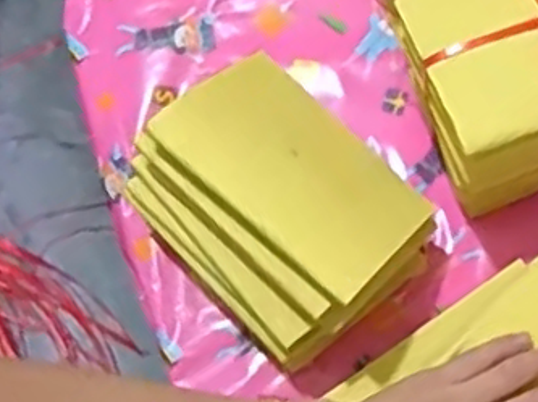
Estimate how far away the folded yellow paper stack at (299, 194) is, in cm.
61.1
